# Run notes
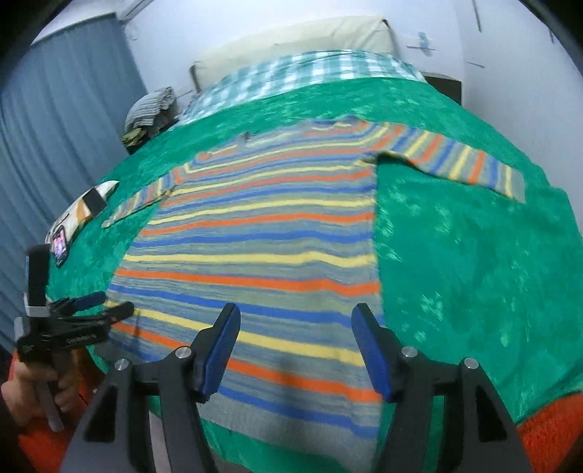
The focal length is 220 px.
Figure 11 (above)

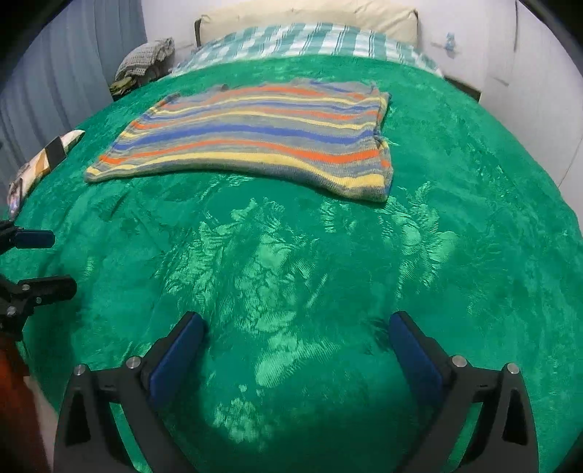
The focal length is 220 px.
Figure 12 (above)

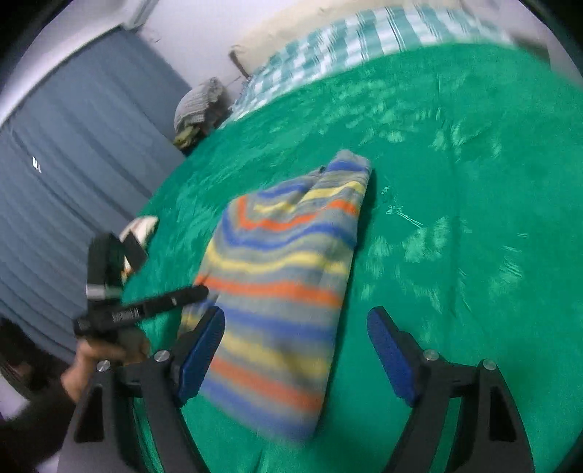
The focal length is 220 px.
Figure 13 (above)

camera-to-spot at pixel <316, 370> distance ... 128 millimeters
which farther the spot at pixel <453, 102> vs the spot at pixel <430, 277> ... the spot at pixel <453, 102>
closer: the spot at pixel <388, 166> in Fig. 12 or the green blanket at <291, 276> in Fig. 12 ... the green blanket at <291, 276> in Fig. 12
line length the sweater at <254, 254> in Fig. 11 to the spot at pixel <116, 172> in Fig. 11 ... 1189 millimeters
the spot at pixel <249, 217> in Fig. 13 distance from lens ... 266 millimeters
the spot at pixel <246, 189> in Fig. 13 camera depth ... 348 millimeters
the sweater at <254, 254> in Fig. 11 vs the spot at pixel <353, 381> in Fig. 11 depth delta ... 92 millimeters
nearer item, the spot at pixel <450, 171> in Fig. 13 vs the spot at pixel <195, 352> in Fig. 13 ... the spot at pixel <195, 352> in Fig. 13
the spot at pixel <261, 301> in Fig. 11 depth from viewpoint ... 187 millimeters
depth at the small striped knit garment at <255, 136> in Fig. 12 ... 199 millimeters
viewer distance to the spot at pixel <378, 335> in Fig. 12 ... 96 millimeters
